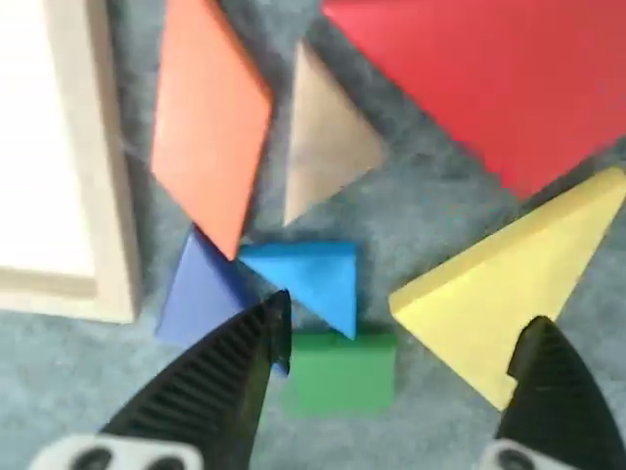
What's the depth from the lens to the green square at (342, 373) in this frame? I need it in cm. 15.0 cm.
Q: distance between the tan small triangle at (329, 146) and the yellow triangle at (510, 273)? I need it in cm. 6.1 cm.
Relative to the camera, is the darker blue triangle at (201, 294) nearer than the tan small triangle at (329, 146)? Nope.
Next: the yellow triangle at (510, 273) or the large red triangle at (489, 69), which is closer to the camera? The large red triangle.
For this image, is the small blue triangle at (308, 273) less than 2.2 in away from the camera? Nope.
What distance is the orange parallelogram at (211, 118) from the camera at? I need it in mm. 103 mm.
